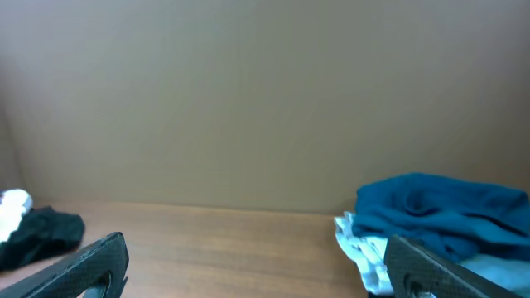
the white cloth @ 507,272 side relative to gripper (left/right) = right
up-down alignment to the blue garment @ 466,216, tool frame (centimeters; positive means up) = -18
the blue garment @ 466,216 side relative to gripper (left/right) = right
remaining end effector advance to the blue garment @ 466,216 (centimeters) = 24
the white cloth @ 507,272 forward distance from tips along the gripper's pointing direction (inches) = 7
